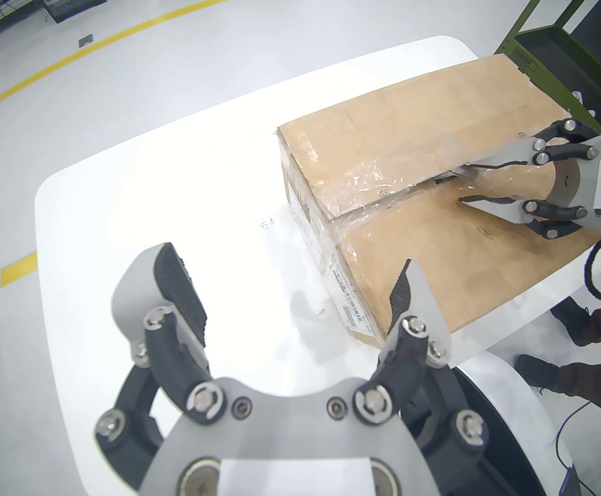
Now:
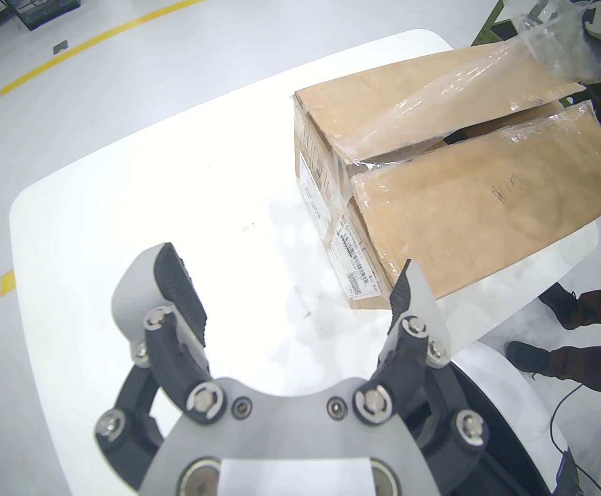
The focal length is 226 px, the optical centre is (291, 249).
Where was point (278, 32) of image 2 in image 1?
[299, 34]
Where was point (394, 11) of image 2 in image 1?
[415, 16]
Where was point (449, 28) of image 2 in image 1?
[470, 35]
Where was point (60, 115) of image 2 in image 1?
[83, 107]
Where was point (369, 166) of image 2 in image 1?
moved
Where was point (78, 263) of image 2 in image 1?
[101, 250]
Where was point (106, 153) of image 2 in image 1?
[132, 145]
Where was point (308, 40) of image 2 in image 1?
[328, 42]
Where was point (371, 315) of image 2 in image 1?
hidden
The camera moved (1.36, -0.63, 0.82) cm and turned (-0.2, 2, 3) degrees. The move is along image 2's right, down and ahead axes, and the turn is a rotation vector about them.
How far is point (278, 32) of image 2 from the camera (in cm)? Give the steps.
In image 1: (299, 34)
Lens distortion: too large to triangulate
Depth ≈ 134.0 cm
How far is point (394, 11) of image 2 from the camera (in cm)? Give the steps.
In image 1: (415, 16)
Lens distortion: too large to triangulate
Depth ≈ 140.5 cm
